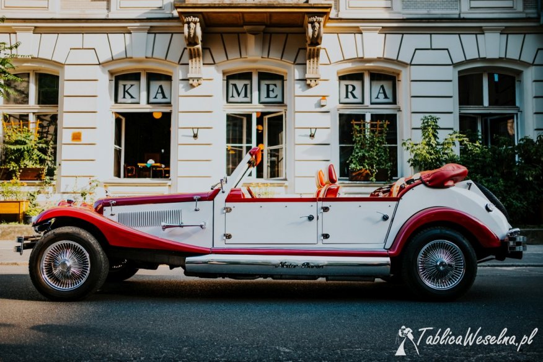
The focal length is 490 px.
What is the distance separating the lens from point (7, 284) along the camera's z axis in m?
6.64

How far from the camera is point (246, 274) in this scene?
5387 millimetres

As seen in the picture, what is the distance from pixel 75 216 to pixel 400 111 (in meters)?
10.4

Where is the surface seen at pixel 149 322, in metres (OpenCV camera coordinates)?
(-1.13, 1.30, 4.52)

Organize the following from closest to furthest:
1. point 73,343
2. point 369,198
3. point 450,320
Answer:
point 73,343 < point 450,320 < point 369,198

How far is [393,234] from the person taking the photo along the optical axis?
18.4 feet

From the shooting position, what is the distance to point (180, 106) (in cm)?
1348

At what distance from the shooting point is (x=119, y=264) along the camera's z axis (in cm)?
644

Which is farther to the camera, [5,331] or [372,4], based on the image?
[372,4]

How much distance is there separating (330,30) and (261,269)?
32.3ft

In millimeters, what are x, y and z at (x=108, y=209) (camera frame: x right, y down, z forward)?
(-1947, 345, 5871)

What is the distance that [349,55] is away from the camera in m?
13.6

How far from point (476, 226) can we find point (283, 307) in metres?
2.37

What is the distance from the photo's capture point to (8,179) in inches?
536

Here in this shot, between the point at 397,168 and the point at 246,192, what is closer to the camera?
the point at 246,192

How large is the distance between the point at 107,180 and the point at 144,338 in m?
10.3

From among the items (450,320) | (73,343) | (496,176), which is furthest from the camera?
(496,176)

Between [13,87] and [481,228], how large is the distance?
13466 millimetres

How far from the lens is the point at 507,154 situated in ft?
39.4

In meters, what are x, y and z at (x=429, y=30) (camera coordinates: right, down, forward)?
(4.37, -4.17, 13.61)

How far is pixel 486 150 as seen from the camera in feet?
40.9

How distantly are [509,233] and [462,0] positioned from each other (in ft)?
33.5

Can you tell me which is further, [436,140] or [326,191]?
[436,140]
